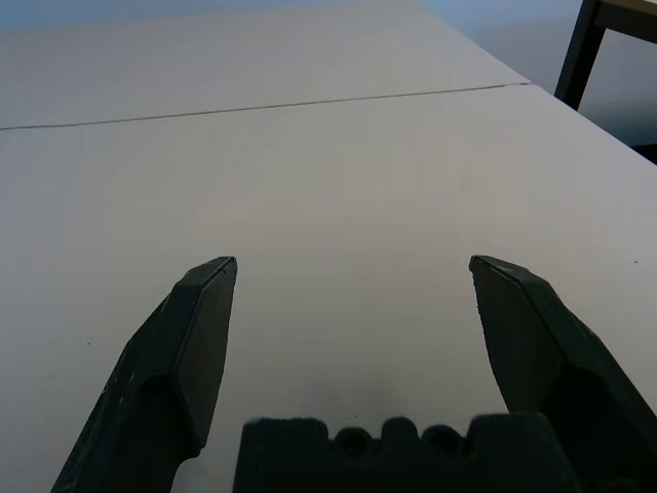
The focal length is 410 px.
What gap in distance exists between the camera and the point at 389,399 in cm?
17.1

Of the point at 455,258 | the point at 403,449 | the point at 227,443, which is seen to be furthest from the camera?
the point at 455,258

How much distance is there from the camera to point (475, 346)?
0.188 metres

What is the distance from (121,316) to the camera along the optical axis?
0.717ft

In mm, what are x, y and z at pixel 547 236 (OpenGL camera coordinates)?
(136, 6, -244)

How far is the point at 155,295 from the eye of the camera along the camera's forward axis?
0.229 metres

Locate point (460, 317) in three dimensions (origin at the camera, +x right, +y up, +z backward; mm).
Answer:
(68, -36, -202)

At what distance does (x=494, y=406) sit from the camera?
16.3cm

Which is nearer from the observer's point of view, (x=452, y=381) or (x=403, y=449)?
(x=403, y=449)

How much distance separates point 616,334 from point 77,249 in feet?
1.035

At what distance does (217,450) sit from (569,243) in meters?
0.219

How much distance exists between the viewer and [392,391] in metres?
0.174

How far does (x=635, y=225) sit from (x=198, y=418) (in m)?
0.274

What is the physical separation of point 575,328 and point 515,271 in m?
0.023

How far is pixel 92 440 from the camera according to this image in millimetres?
63

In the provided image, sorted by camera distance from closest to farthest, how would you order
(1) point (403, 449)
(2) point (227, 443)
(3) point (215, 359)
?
(1) point (403, 449), (3) point (215, 359), (2) point (227, 443)

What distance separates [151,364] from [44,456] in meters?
0.134

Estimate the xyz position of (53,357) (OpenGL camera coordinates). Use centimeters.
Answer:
(-13.4, -5.5, -20.0)

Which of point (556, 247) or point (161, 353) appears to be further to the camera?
point (556, 247)

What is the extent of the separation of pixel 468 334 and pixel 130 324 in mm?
173

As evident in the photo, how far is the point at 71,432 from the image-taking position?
0.169 metres

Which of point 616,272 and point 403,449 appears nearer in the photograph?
point 403,449

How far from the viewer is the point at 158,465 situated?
0.073 meters
